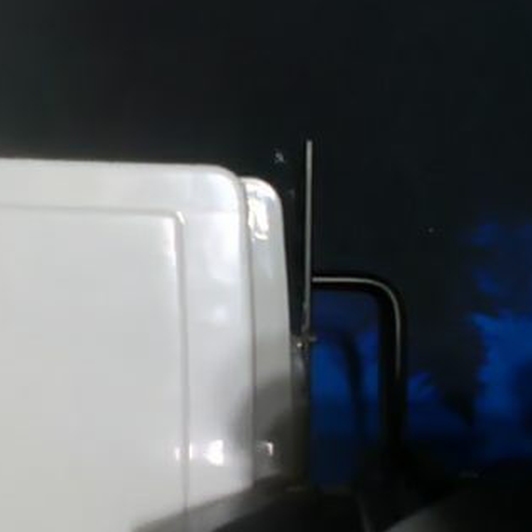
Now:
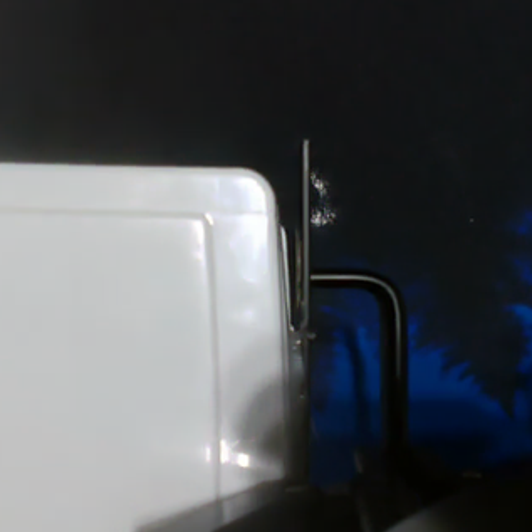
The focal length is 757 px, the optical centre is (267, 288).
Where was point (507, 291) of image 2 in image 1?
[467, 301]
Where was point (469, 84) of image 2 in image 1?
[428, 97]
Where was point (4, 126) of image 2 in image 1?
out of view
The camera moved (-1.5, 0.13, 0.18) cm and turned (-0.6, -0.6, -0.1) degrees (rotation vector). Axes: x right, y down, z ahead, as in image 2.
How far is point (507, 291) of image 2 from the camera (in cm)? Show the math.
In image 1: (467, 301)
Lens distortion: small
With the camera's turn undone = (467, 301) rotated by (0.6, 0.6, 0.1) degrees = (475, 293)
Parallax in x = 475 − 507 = -32 px
Pixels from centre = 475 − 267 = 208 px
Depth = (focal length × move right − pixels from centre × move ahead) ÷ parallax = (757 × (-1.5) − 208 × 0.18) ÷ (-32) = (-1135.5 − 37.44) ÷ (-32) = -1172.94 ÷ (-32) = 36.7 cm
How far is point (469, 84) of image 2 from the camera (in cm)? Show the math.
In image 1: (428, 97)
Lens distortion: small
With the camera's turn undone = (428, 97) rotated by (0.6, 0.6, 0.1) degrees = (437, 88)
Parallax in x = 437 − 469 = -32 px
Pixels from centre = 437 − 267 = 170 px
Depth = (focal length × move right − pixels from centre × move ahead) ÷ parallax = (757 × (-1.5) − 170 × 0.18) ÷ (-32) = (-1135.5 − 30.6) ÷ (-32) = -1166.1 ÷ (-32) = 36.4 cm
